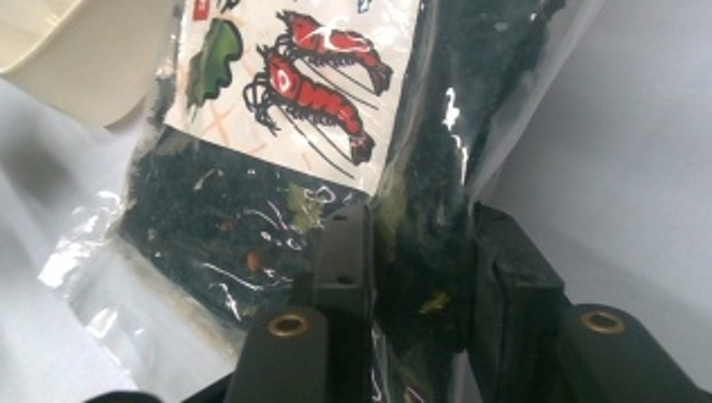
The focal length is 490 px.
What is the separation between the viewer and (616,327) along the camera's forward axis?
0.063 meters

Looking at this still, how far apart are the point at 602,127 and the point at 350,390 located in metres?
0.100

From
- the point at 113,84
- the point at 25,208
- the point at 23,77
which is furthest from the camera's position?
the point at 25,208

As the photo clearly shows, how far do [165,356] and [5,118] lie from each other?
0.234m

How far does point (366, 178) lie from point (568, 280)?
0.055m

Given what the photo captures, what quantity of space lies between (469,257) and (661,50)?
0.313 ft

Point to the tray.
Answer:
(32,19)

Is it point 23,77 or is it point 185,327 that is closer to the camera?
point 185,327

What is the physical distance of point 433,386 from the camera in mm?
81

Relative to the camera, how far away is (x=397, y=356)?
0.275 feet

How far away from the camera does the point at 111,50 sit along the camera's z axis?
215 millimetres

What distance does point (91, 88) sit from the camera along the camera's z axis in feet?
0.724

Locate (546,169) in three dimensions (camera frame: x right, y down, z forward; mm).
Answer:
(51, -8, 130)

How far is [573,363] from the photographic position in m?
0.060

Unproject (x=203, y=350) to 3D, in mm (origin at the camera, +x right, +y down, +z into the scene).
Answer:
(-47, 47, 154)

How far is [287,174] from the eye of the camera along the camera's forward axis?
11.5 centimetres

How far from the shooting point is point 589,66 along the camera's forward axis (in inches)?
5.47

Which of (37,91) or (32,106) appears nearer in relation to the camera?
(37,91)
